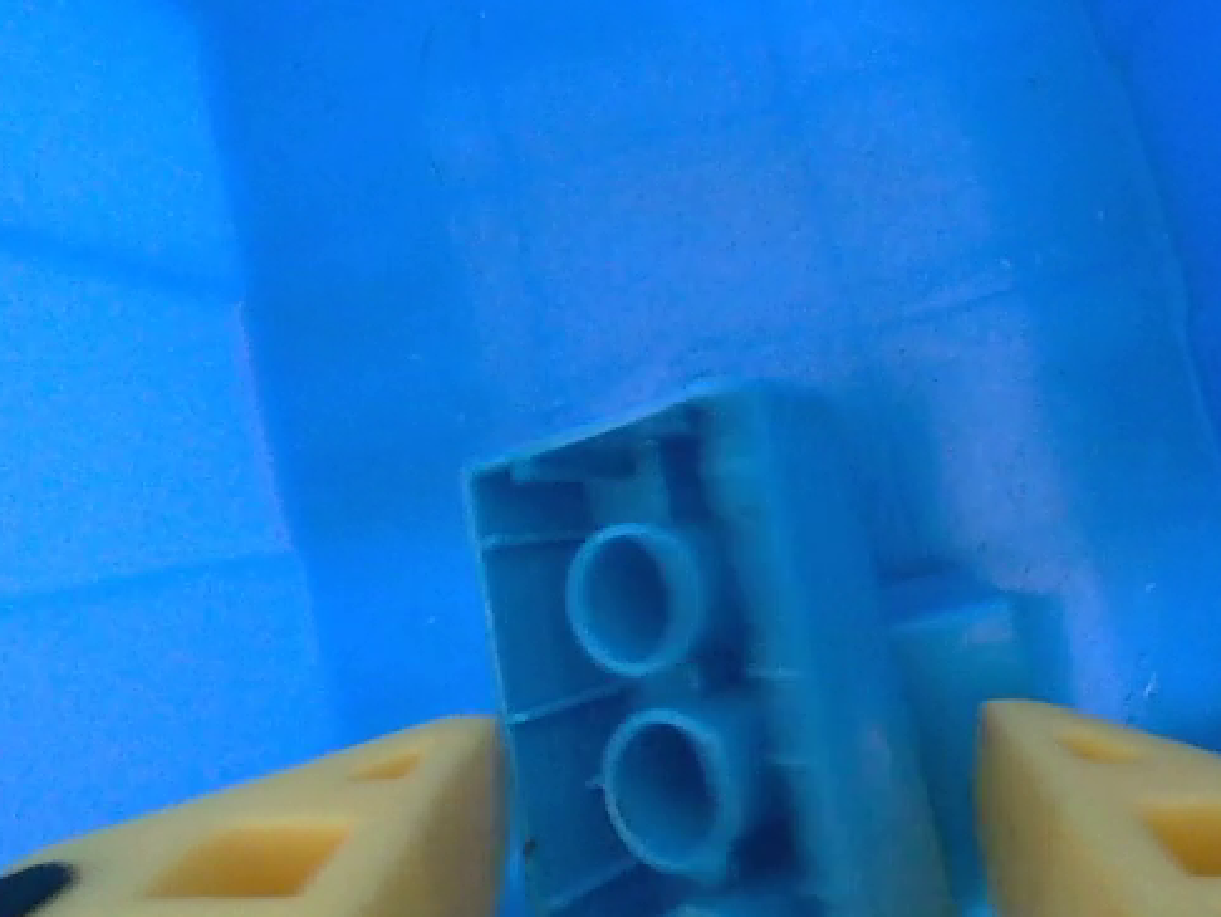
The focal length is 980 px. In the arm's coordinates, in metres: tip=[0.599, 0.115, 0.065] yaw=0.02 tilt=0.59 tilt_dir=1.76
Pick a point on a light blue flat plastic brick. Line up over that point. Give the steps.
Light blue flat plastic brick: at (679, 712)
Spot straight below the gripper: (740, 754)
Error right in the image ≈ -0.004 m
Error up in the image ≈ 0.006 m
Image right, in the arm's axes = (cos(yaw), sin(yaw)) = (cos(0.02), sin(0.02)) = (1.000, 0.020)
Image up, in the arm's axes = (-sin(yaw), cos(yaw)) = (-0.020, 1.000)
Move = error right × image right + error up × image up = -0.004 × (1.000, 0.020) + 0.006 × (-0.020, 1.000) = (-0.004, 0.006) m
New position = tip + move = (0.599, 0.115) + (-0.004, 0.006) = (0.595, 0.121) m
Distance to move = √((-0.004)² + 0.006²) = 0.007 m
Lined up before the move (within 0.02 m)? 0.007 < 0.02, so yes
